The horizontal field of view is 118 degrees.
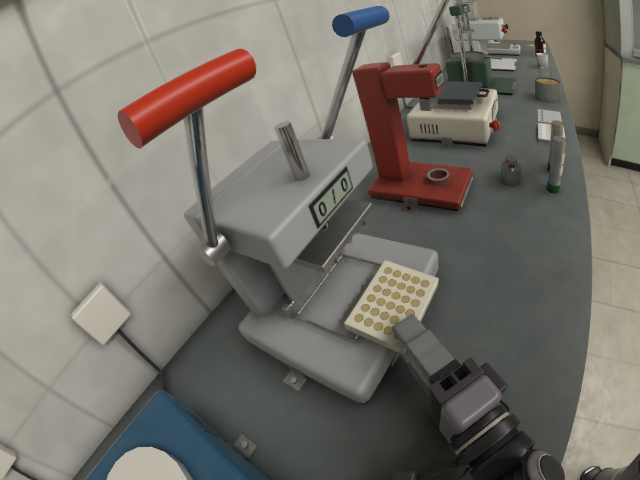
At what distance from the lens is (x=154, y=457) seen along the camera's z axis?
0.259 metres

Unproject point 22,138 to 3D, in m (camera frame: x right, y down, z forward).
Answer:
(-0.369, -0.126, 0.243)

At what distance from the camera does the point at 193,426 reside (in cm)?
30.0

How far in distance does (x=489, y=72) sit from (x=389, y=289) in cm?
107.2

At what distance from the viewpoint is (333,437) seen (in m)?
0.323

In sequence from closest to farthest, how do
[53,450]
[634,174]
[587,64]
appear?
[53,450]
[634,174]
[587,64]

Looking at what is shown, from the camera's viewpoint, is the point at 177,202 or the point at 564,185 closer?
the point at 177,202

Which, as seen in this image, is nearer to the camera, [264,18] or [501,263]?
[501,263]

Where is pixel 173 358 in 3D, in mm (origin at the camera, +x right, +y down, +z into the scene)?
(-262, 212, 485)

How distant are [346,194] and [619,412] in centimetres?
143.2

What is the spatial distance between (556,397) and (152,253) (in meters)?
0.592

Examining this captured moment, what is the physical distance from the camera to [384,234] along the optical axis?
56.3 cm

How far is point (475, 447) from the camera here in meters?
0.196

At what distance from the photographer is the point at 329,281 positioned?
450 mm

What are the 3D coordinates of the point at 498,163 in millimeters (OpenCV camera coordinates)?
(410, -176, 617)

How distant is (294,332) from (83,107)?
421mm

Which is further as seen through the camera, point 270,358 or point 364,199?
point 364,199

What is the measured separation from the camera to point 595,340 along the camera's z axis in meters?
0.945

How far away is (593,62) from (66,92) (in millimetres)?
3162

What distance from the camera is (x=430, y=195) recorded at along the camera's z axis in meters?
0.566

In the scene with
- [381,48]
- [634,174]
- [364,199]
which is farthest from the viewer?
[634,174]

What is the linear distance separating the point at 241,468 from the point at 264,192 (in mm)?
292

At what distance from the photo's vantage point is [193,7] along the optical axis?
0.377 m
